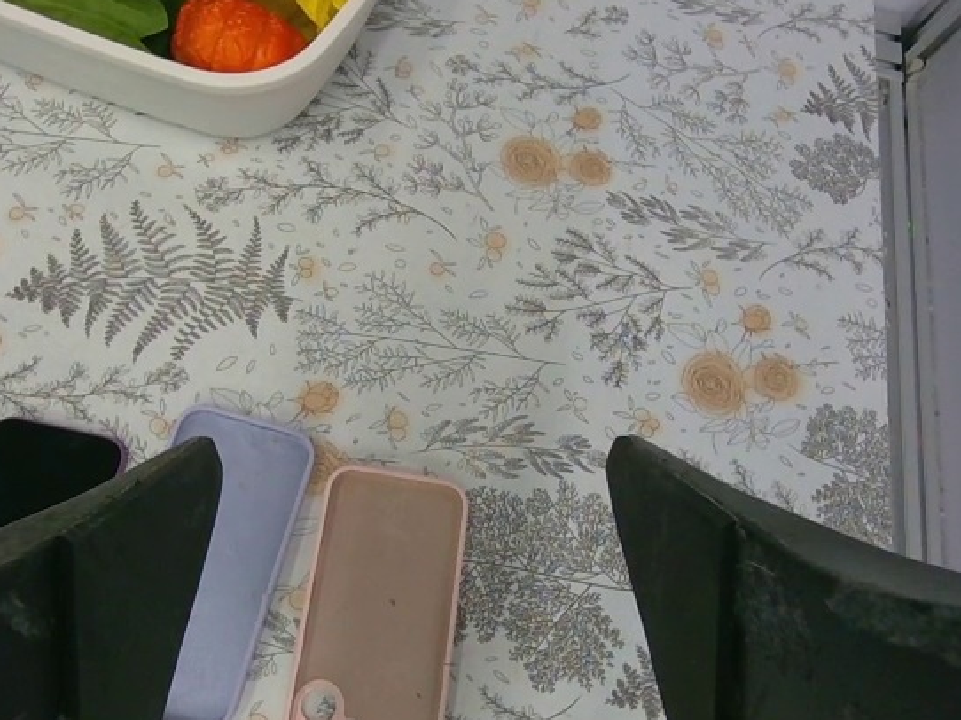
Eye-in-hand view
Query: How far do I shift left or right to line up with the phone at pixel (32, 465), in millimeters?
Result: left by 194
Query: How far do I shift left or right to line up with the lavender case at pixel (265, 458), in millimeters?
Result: left by 78
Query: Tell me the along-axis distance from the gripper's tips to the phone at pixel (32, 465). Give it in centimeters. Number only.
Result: 10.8
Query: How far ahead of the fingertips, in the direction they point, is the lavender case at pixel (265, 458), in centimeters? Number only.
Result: 12.0
